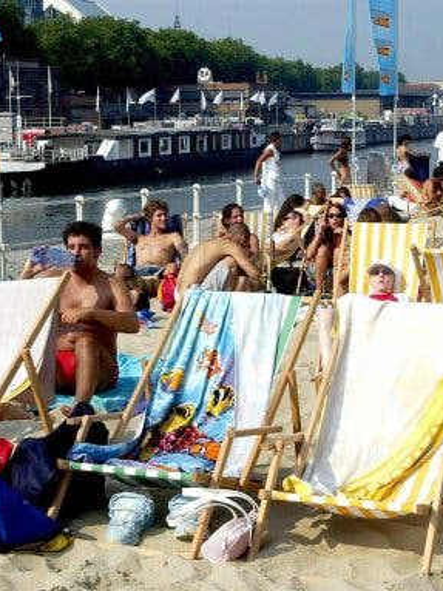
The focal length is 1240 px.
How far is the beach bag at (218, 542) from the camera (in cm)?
455.9
